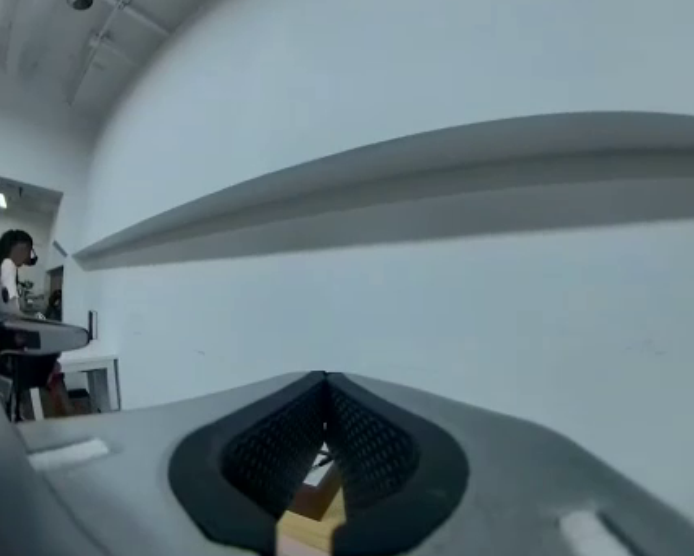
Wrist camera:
Please tell me whether pixel (381, 124) or pixel (503, 259) is farther from the camera. Reply in plain English. Pixel (503, 259) is farther.
Tell me how far into the scene pixel (468, 403) sits, measured from the camera. Reply in plain English. About 461 mm from the camera.
Is pixel (257, 247) out past 2000 mm from the camera? (yes/no) no
Distance from pixel (257, 247) to pixel (468, 403)? Reply in plain English. Just about 676 mm.
